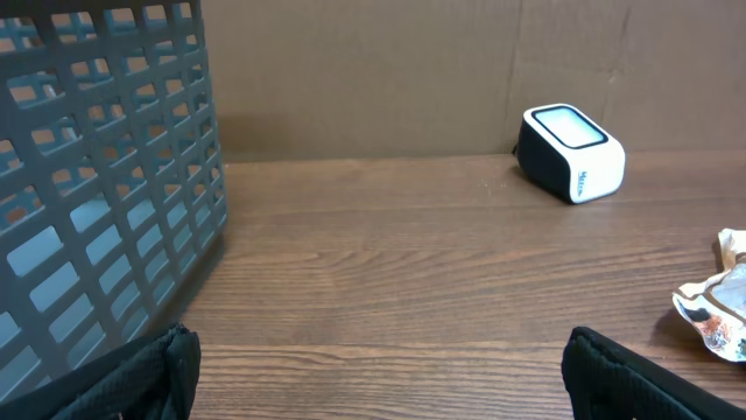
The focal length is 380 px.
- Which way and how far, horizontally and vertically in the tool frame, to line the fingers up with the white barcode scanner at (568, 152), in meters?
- 0.231 m right / 0.063 m down
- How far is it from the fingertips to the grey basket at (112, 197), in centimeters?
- 21.0 cm
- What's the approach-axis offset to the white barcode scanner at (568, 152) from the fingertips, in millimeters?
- 365 mm
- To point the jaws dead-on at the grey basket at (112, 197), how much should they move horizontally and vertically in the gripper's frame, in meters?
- 0.158 m left / 0.021 m down
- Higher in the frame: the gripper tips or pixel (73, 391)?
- the gripper tips
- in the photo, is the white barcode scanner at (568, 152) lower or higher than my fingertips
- higher
